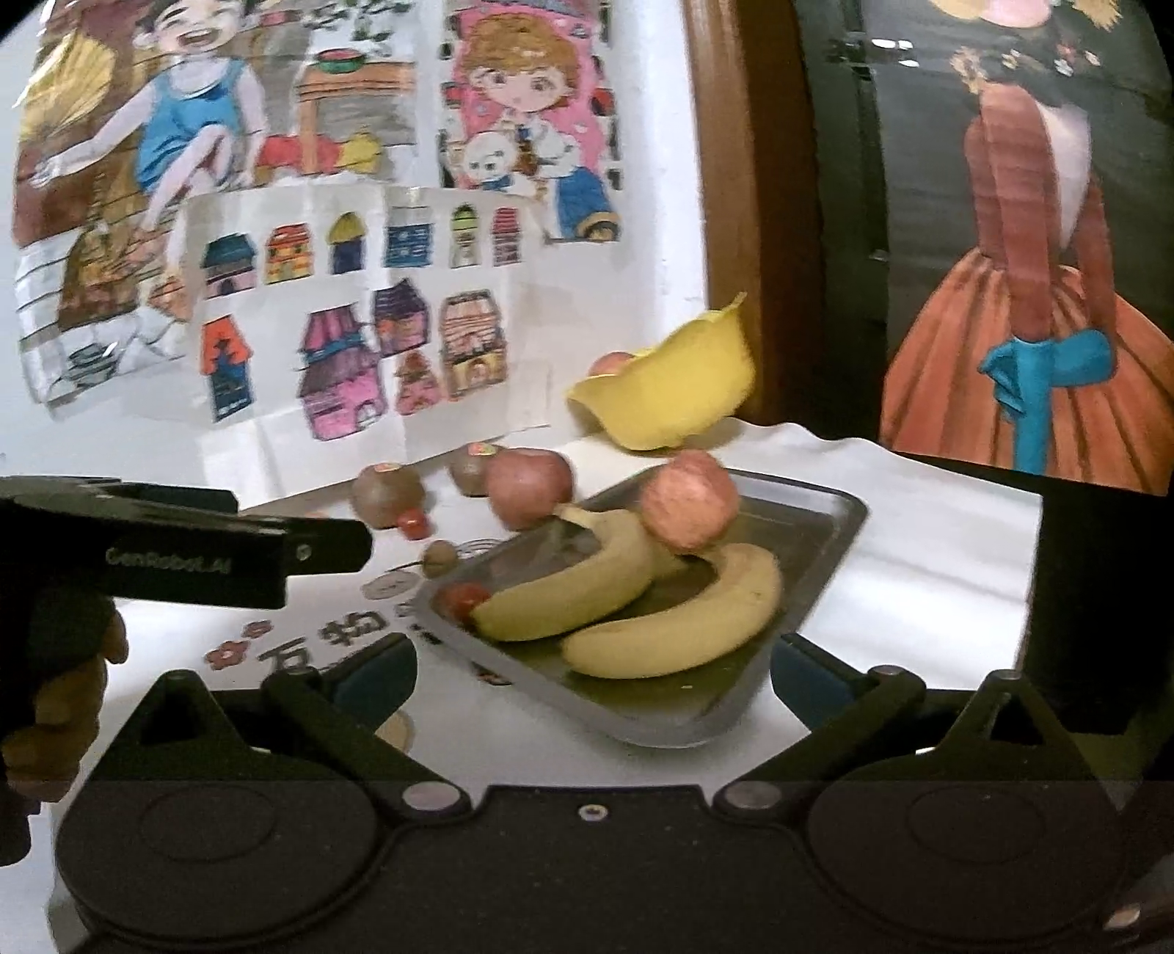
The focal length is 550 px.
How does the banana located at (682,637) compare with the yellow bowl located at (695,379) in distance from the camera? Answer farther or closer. closer
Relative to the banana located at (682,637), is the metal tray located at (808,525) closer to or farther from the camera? farther
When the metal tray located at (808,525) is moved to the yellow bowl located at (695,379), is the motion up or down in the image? up
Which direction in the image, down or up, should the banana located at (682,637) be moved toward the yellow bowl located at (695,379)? up
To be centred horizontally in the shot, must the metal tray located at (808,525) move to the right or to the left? left
